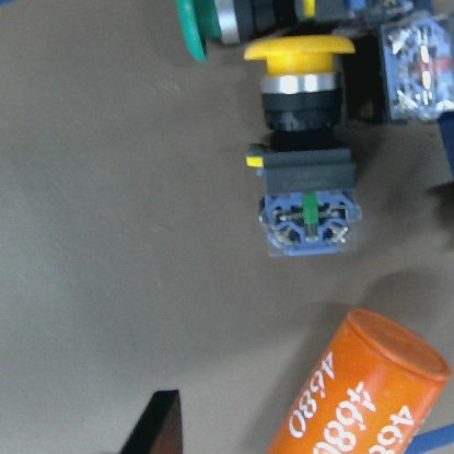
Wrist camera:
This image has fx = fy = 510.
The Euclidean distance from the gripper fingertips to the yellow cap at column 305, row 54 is 0.111 meters.
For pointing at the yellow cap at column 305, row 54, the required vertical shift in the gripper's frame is up.
